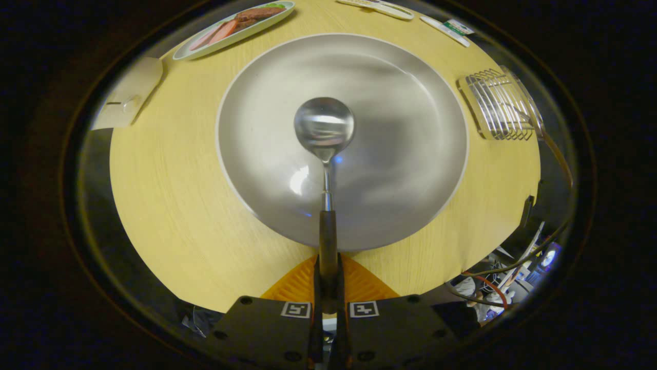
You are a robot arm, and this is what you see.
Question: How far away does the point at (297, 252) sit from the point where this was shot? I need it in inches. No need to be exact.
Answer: 6 inches

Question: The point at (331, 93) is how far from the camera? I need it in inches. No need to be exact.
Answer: 5 inches

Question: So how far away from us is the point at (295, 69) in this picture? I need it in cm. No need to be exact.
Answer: 11 centimetres

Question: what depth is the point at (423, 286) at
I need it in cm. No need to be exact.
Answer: 18 centimetres

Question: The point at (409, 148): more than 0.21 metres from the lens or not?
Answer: no

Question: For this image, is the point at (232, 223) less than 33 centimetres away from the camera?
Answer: yes

